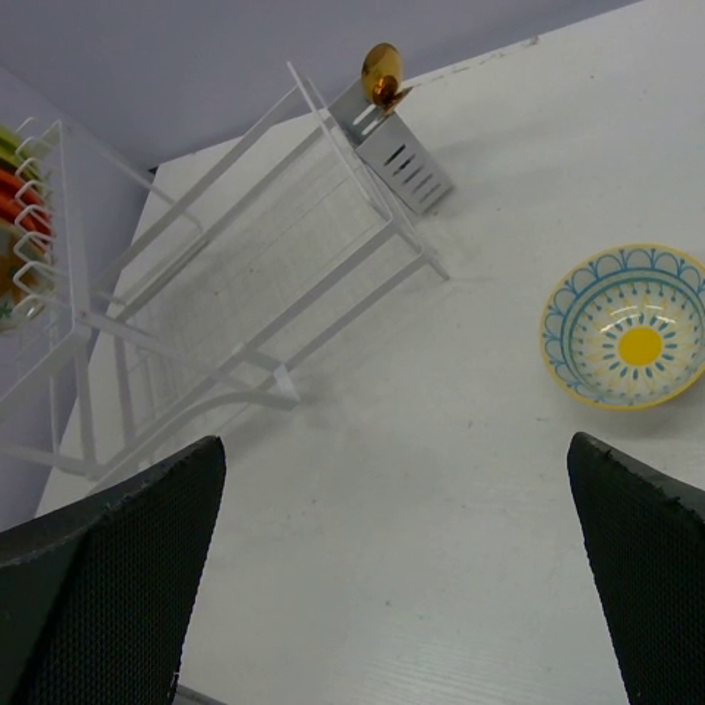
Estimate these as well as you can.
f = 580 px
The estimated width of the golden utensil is 3 cm.
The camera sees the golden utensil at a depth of 43 cm.
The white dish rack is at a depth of 69 cm.
